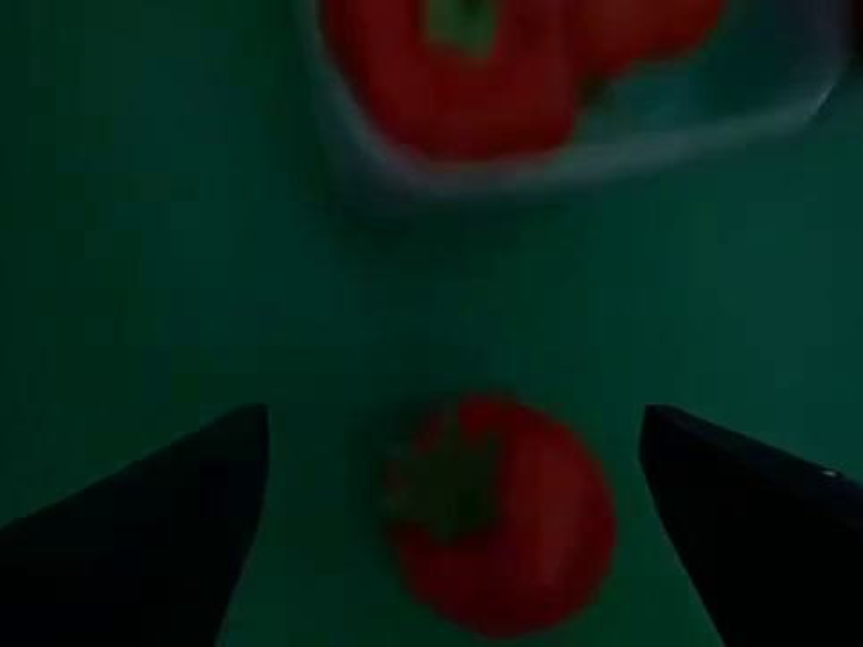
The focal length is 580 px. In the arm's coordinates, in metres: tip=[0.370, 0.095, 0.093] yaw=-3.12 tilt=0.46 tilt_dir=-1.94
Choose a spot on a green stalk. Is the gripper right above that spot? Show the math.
Green stalk: pixel (446, 486)
Where the gripper would land: (384, 397)
Error right in the image ≈ 0.010 m
Error up in the image ≈ -0.021 m
Image right, in the arm's axes = (cos(yaw), sin(yaw)) = (cos(-3.12), sin(-3.12)) = (-1.000, -0.022)
Image up, in the arm's axes = (-sin(yaw), cos(yaw)) = (0.022, -1.000)
Move = error right · image right + error up · image up = 0.010 · (-1.000, -0.022) + (-0.021) · (0.022, -1.000) = (-0.010, 0.021) m
Goal = tip + move = (0.370, 0.095) + (-0.010, 0.021) = (0.360, 0.116) m
Distance to move = √((-0.010)² + 0.021²) = 0.023 m
Lined up (within 0.02 m)? 0.023 ≥ 0.02, so no
